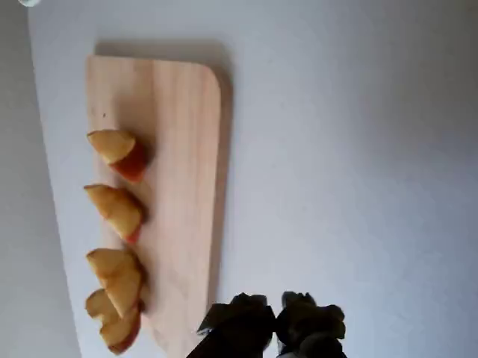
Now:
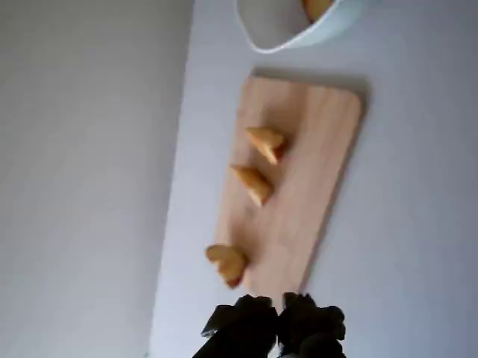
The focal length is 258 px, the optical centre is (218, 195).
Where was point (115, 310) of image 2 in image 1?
out of view
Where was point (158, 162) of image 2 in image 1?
[28, 185]
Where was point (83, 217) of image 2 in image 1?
out of view
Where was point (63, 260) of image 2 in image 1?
out of view
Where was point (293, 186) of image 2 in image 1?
[168, 207]
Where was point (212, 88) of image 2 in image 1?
[59, 80]
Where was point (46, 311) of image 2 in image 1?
out of view
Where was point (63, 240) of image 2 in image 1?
out of view
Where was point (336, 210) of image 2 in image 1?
[225, 237]
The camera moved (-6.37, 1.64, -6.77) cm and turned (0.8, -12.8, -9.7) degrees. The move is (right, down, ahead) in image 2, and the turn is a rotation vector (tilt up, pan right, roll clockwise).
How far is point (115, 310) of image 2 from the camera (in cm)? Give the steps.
Match in image 1: out of view, so can't triangulate
Estimated depth ≈ 56.3 cm
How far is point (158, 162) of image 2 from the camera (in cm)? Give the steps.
Match in image 1: (28, 185)
Lens distortion: small
Without the rotation = (28, 185) rotated by (-0.8, 12.8, 9.7) degrees = (109, 166)
Shift in x = 109 - 158 = -49 px
Pixels from centre = 109 - 218 = -109 px
Depth = (focal length · move right - pixels from centre · move ahead) / shift = (258 · (-6.37) - (-109) · (-6.77)) / (-49) = (-1643.46 - 737.93) / (-49) = -2381.39 / (-49) = 48.6 cm
